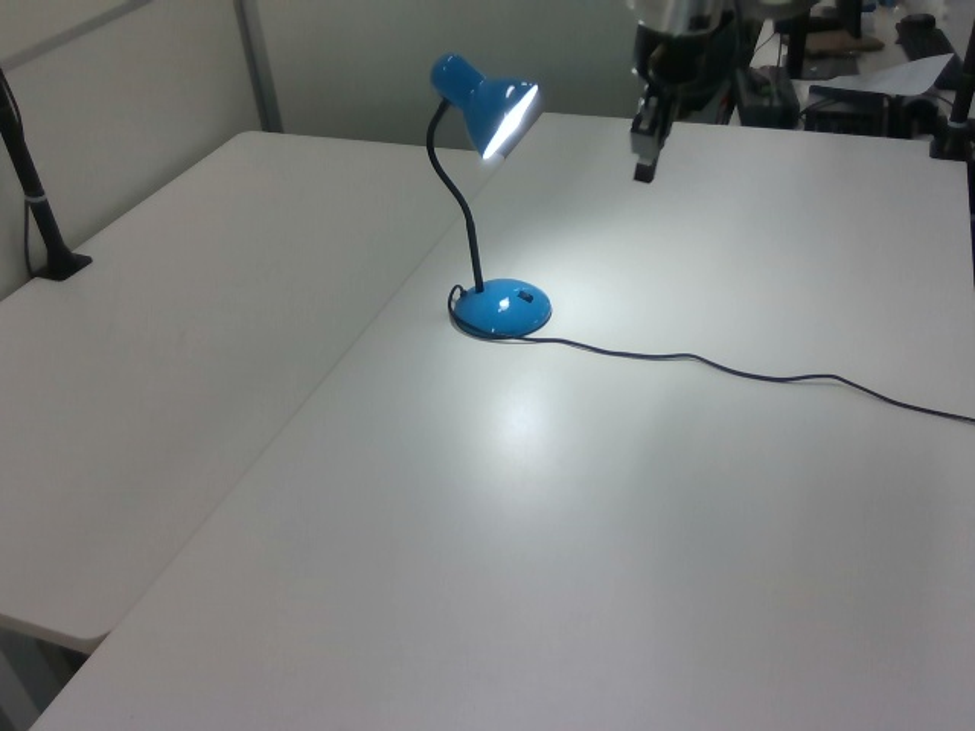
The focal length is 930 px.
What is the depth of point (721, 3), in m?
0.920
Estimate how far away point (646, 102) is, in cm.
97.8
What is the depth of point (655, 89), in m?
0.969
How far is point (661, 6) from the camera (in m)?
0.912
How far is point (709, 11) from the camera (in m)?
0.913
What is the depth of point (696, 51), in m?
0.946
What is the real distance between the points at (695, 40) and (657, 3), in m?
0.062
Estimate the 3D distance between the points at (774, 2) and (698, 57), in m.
0.158
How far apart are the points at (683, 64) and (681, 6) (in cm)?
6.2
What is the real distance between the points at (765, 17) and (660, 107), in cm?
16.7
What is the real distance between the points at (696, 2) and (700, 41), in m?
0.052
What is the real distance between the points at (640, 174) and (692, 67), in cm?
14.1
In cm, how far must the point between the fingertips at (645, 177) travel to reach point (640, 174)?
1.8
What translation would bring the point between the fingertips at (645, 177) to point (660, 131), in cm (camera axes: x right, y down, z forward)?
0.7, -3.8, -5.9
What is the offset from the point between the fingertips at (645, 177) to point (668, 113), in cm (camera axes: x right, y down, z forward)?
1.2, -5.3, -7.7
